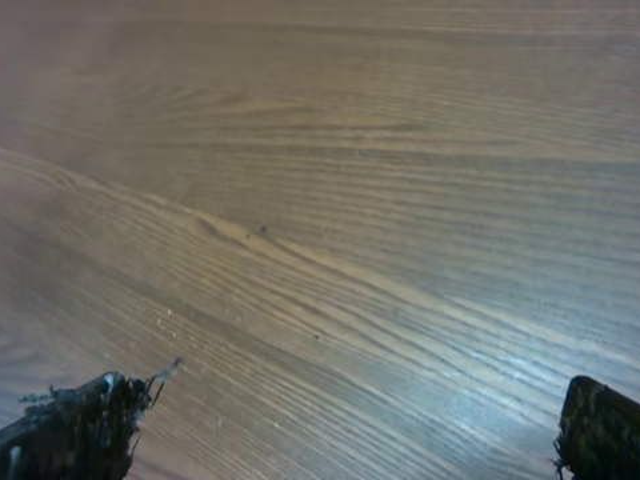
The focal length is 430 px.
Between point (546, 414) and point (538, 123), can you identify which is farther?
point (538, 123)

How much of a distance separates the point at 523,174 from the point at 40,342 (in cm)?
41.8

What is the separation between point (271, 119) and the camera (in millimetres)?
393

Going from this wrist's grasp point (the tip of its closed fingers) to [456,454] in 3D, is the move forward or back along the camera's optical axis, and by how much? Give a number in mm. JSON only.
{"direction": "forward", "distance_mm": 140}

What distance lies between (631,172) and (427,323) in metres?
0.16

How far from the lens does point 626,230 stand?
0.24 m

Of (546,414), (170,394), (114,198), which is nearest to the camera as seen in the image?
(546,414)

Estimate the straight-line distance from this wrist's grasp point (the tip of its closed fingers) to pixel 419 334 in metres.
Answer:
0.18

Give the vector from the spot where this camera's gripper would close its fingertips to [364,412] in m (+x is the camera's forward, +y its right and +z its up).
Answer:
(0.169, 0.020, -0.071)

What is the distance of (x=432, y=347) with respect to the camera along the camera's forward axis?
0.26m

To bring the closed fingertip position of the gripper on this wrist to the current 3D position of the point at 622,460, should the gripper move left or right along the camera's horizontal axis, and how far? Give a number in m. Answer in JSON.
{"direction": "right", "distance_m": 0.046}

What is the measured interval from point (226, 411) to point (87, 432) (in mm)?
236

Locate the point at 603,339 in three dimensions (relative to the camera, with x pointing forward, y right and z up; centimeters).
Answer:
(22.6, 15.7, -5.5)

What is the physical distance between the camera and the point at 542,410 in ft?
0.74

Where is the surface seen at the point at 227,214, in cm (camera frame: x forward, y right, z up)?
(36.9, -7.6, 2.2)

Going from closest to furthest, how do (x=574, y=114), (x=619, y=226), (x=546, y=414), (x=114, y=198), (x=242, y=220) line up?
1. (x=546, y=414)
2. (x=619, y=226)
3. (x=574, y=114)
4. (x=242, y=220)
5. (x=114, y=198)

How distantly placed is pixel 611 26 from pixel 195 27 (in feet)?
1.36

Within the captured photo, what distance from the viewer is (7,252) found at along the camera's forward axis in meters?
0.46

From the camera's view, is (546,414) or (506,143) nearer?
(546,414)

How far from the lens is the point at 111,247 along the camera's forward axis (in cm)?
40.7

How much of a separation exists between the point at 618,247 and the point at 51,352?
1.438 feet

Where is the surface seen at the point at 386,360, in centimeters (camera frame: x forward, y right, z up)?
(27.0, 4.2, -7.6)

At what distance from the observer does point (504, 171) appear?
287 mm

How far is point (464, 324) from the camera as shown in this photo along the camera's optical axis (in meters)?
0.26

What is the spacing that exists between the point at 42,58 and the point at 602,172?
0.68m

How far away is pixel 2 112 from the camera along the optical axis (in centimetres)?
58.7

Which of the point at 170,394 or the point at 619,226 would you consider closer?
the point at 619,226
